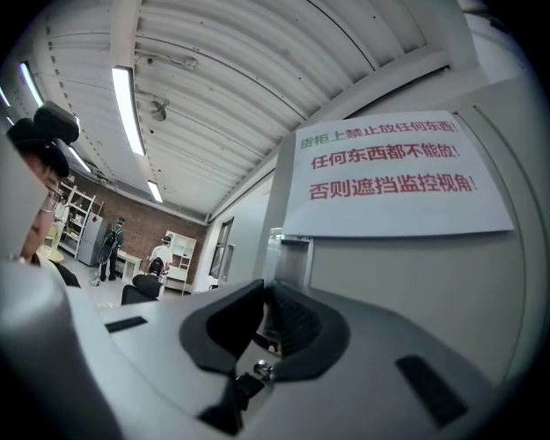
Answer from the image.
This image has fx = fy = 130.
Report the depth difference of the spot at column 206, row 240 with respect to the spot at column 286, row 128.
[A] 2.69 meters
[B] 4.12 meters
=> A
Along the viewing direction, how far away is the spot at column 201, row 189?
[A] 5.15 meters
[B] 2.66 meters
=> B
Tell me how far into the scene the spot at column 244, row 190 sits, measured from the camera.
[A] 5.42 meters
[B] 3.36 meters
[C] 2.09 meters
=> C
How far would I have to move to get from the spot at column 244, row 190 to the spot at column 289, row 92 in a straight line?
[A] 0.45 meters
[B] 1.51 meters
[C] 0.83 meters
=> B
